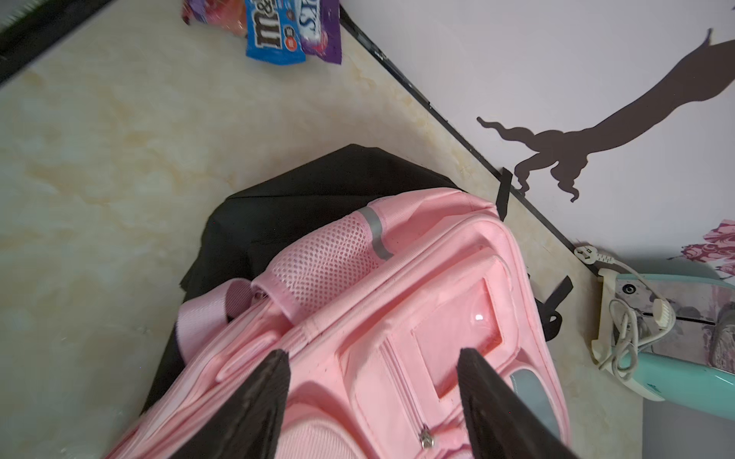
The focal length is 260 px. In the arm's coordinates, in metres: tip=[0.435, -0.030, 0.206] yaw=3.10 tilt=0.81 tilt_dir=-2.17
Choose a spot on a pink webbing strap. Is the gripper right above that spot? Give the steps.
Pink webbing strap: pixel (205, 311)
Spot straight below the gripper: (315, 333)
Gap right in the image ≈ -0.058 m
Gap up in the image ≈ 0.012 m
Image right, in the arm's axes = (cos(yaw), sin(yaw)) = (cos(3.10), sin(3.10)) = (-0.999, 0.042)
Image up, in the arm's axes = (-sin(yaw), cos(yaw)) = (-0.042, -0.999)
Move = gap right · image right + gap up · image up = -0.058 · (-0.999, 0.042) + 0.012 · (-0.042, -0.999) = (0.057, -0.014) m
New position = tip + move = (0.435, -0.030) + (0.057, -0.014) = (0.492, -0.044) m
Length of the move = √(0.057² + (-0.014)²) = 0.059 m
Lined up (within 0.02 m)? 0.059 ≥ 0.02, so no
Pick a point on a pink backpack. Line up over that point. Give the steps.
Pink backpack: pixel (404, 284)
Spot straight below the gripper: (315, 333)
Gap right in the image ≈ 0.059 m
Gap up in the image ≈ 0.025 m
Image right, in the arm's axes = (cos(yaw), sin(yaw)) = (cos(3.10), sin(3.10)) = (-0.999, 0.042)
Image up, in the arm's axes = (-sin(yaw), cos(yaw)) = (-0.042, -0.999)
Move = gap right · image right + gap up · image up = 0.059 · (-0.999, 0.042) + 0.025 · (-0.042, -0.999) = (-0.060, -0.022) m
New position = tip + move = (0.435, -0.030) + (-0.060, -0.022) = (0.375, -0.052) m
Length of the move = √((-0.060)² + (-0.022)²) = 0.064 m
Lined up to begin with (within 0.02 m)? 0.064 ≥ 0.02, so no
